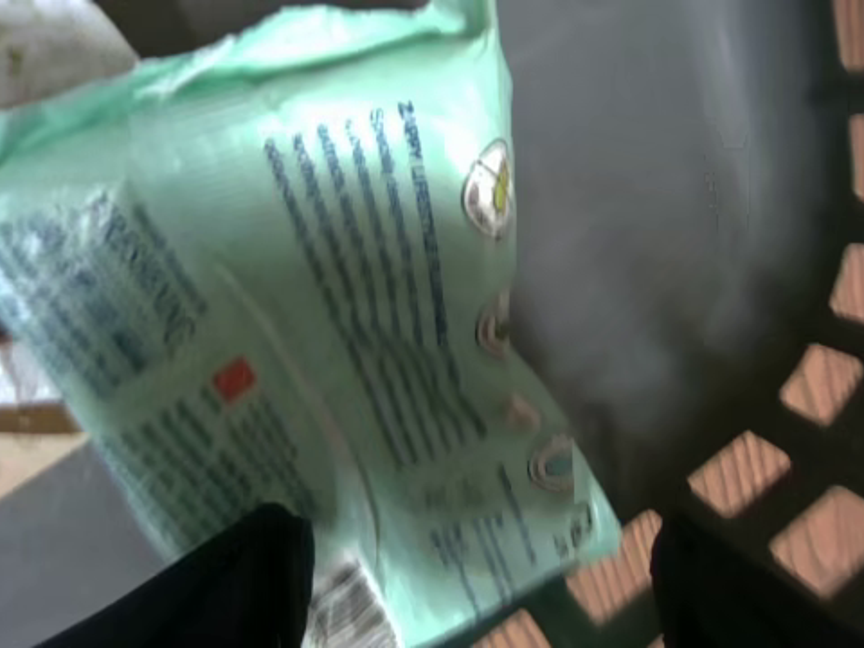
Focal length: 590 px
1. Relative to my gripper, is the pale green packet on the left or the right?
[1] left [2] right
[1]
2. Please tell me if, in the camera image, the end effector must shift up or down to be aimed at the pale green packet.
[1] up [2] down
[1]
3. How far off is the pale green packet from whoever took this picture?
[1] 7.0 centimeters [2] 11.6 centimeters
[1]
